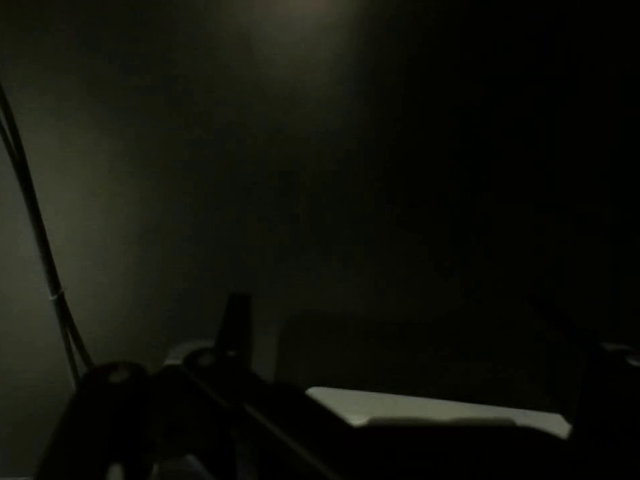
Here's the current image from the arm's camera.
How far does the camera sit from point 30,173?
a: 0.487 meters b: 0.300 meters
a
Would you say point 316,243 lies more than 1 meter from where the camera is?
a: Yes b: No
b
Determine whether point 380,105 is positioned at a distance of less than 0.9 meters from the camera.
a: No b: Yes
b
